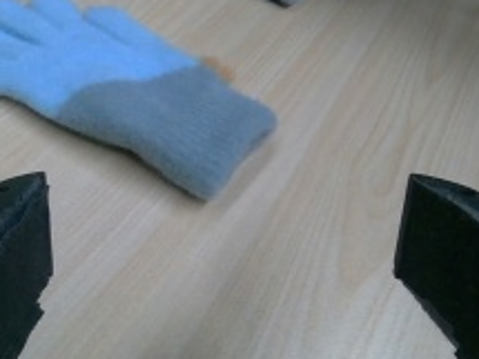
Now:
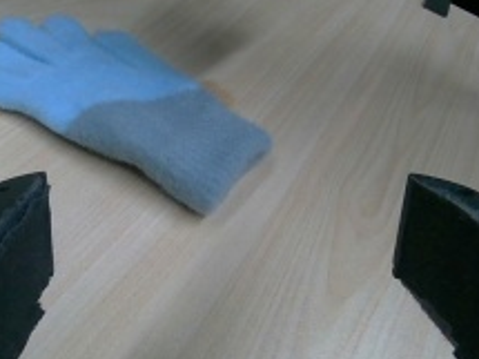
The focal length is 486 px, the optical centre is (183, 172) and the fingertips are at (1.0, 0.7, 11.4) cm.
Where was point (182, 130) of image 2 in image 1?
[180, 111]
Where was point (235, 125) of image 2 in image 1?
[236, 104]
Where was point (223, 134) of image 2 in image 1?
[224, 114]
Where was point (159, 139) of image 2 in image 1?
[155, 121]
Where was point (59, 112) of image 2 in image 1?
[48, 96]
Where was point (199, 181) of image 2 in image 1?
[199, 165]
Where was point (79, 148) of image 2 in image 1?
[70, 133]
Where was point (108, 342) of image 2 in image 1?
[106, 339]
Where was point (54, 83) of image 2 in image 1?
[43, 65]
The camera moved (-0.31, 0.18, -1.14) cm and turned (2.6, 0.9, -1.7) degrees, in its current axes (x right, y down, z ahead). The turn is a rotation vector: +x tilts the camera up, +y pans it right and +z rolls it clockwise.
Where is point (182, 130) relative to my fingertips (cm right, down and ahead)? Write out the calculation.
In image 1: (180, 111)
Lens distortion: small
Corrected for the turn = (180, 111) rotated by (-2.6, -0.9, 1.7) degrees = (174, 133)
Disparity in x = 174 - 182 = -8 px, too small to triangulate
Estimated depth: about 19.5 cm
Right of the camera = (x - centre x) * depth / focal length = (182 - 183) * 19.5 / 486 = 0.0 cm
Down from the camera = (y - centre y) * depth / focal length = (130 - 172) * 19.5 / 486 = -1.7 cm
Offset = (right, down, depth) - fingertips = (0.0, -1.7, 19.5) - (1.0, 0.7, 11.4) = (-1.0, -2.4, 8.1) cm
Between the fingers? no
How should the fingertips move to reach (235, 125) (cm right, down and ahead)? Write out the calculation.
In image 1: (236, 104)
Lens distortion: small
Corrected for the turn = (236, 104) rotated by (-2.6, -0.9, 1.7) degrees = (230, 128)
Disparity in x = 230 - 235 = -5 px, too small to triangulate
Estimated depth: about 20.7 cm
Right of the camera = (x - centre x) * depth / focal length = (235 - 183) * 20.7 / 486 = 2.2 cm
Down from the camera = (y - centre y) * depth / focal length = (125 - 172) * 20.7 / 486 = -2.0 cm
Offset = (right, down, depth) - fingertips = (2.2, -2.0, 20.7) - (1.0, 0.7, 11.4) = (1.2, -2.7, 9.3) cm
Between the fingers? no
